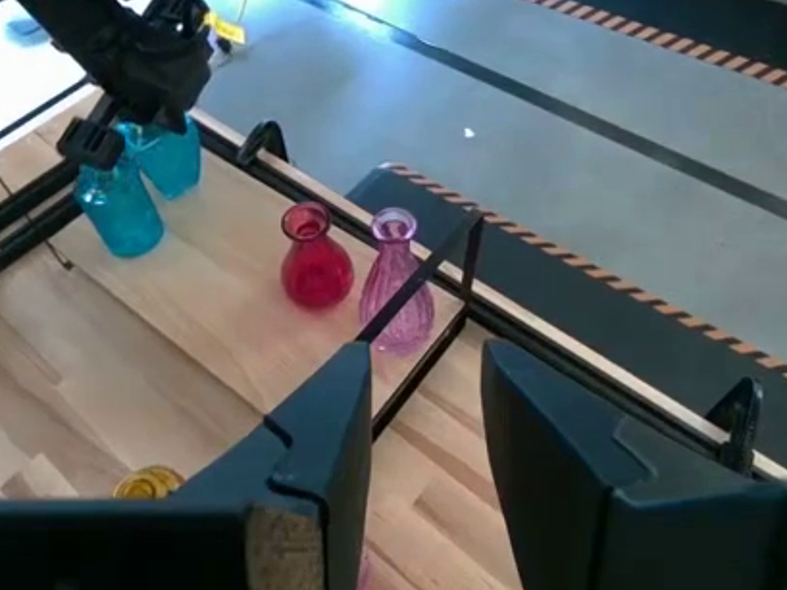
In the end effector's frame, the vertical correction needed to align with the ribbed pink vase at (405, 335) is 0.200m down.
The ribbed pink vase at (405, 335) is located 0.443m from the end effector's fingertips.
